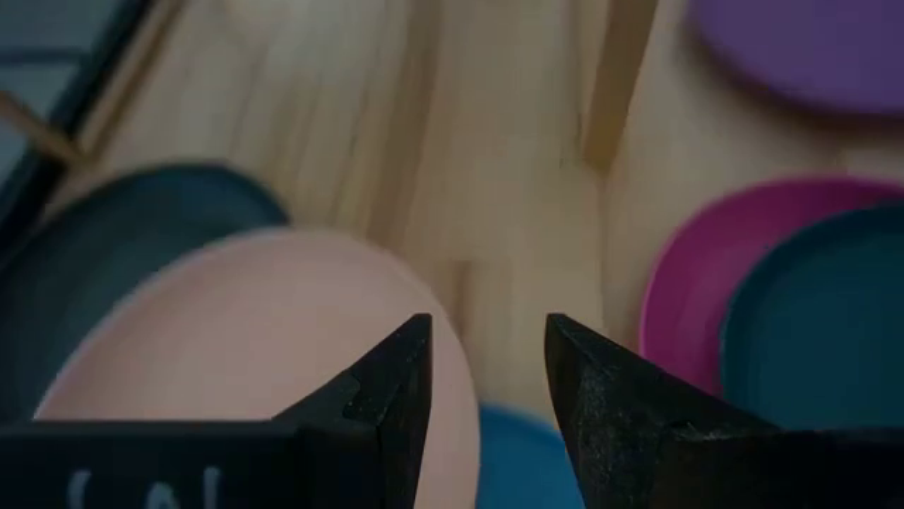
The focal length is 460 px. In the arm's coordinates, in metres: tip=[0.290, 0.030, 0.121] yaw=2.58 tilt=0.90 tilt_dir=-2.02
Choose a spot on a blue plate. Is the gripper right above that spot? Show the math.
Blue plate: pixel (528, 481)
Where the gripper would land: (515, 429)
Offset right in the image ≈ 0.005 m
Offset up in the image ≈ -0.021 m
Image right, in the arm's axes = (cos(yaw), sin(yaw)) = (cos(2.58), sin(2.58)) = (-0.846, 0.533)
Image up, in the arm's axes = (-sin(yaw), cos(yaw)) = (-0.533, -0.846)
Move = offset right × image right + offset up × image up = 0.005 × (-0.846, 0.533) + (-0.021) × (-0.533, -0.846) = (0.007, 0.020) m
New position = tip + move = (0.290, 0.030) + (0.007, 0.020) = (0.297, 0.050) m
Length of the move = √(0.007² + 0.020²) = 0.021 m
Lined up (within 0.02 m)? 0.021 ≥ 0.02, so no
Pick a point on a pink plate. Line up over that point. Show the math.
Pink plate: pixel (726, 238)
Where the gripper would land: (515, 429)
Offset right in the image ≈ 0.120 m
Offset up in the image ≈ 0.095 m
Image right, in the arm's axes = (cos(yaw), sin(yaw)) = (cos(2.58), sin(2.58)) = (-0.846, 0.533)
Image up, in the arm's axes = (-sin(yaw), cos(yaw)) = (-0.533, -0.846)
Move = offset right × image right + offset up × image up = 0.120 × (-0.846, 0.533) + 0.095 × (-0.533, -0.846) = (-0.152, -0.016) m
New position = tip + move = (0.290, 0.030) + (-0.152, -0.016) = (0.138, 0.014) m
Length of the move = √((-0.152)² + (-0.016)²) = 0.153 m
Already lined up (within 0.02 m)? 0.153 ≥ 0.02, so no
